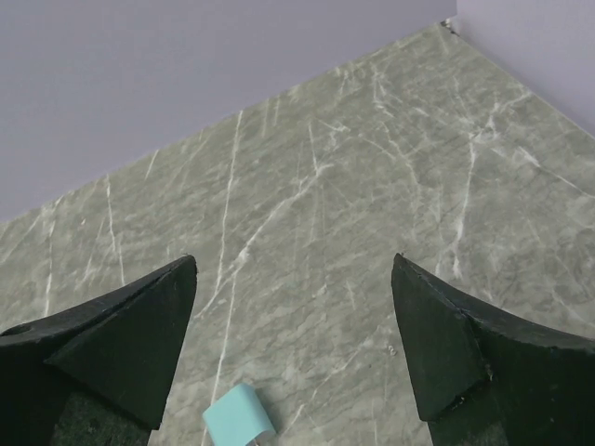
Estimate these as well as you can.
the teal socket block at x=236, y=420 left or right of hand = Left.
